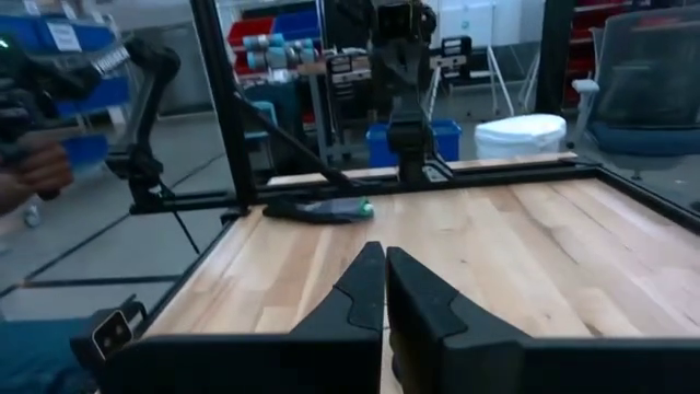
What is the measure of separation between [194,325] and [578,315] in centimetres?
43.7

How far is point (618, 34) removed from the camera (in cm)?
190.8

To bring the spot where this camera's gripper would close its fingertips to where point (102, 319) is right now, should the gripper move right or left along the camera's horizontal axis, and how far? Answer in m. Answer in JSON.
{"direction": "left", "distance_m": 0.274}

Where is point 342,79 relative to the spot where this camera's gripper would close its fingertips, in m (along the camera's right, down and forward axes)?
(-0.022, -0.173, 0.347)

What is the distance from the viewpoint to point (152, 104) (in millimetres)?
780

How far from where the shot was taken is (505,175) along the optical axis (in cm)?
72.9

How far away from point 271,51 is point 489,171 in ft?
6.959

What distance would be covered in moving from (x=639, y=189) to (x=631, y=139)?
4.882ft

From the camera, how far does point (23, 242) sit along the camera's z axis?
2733 millimetres

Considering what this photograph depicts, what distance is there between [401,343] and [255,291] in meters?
0.433

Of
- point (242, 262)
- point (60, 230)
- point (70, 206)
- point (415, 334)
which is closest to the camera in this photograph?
point (415, 334)

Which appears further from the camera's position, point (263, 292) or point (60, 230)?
point (60, 230)

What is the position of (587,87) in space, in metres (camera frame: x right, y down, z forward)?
(1.228, -0.585, 1.824)

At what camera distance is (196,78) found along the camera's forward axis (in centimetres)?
582.5

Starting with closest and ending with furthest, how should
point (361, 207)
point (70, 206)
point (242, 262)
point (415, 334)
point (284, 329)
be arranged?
point (415, 334) → point (284, 329) → point (242, 262) → point (361, 207) → point (70, 206)

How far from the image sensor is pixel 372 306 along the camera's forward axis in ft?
0.217

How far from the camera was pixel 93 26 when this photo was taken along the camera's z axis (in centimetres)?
360.9

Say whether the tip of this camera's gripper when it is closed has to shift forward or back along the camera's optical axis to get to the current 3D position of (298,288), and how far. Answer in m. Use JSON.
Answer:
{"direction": "forward", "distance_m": 0.366}

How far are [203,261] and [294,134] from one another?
2077 millimetres

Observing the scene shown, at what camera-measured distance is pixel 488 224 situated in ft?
1.892

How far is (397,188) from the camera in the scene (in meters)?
0.741

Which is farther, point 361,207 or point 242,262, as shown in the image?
point 361,207

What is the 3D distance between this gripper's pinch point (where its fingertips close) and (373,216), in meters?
0.547

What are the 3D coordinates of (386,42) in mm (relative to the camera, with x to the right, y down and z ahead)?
(42, -189, 423)

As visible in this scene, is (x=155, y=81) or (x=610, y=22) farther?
(x=610, y=22)

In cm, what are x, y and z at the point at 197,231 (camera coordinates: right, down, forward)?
(-109.9, 22.7, 251.2)

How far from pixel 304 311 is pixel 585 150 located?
2164mm
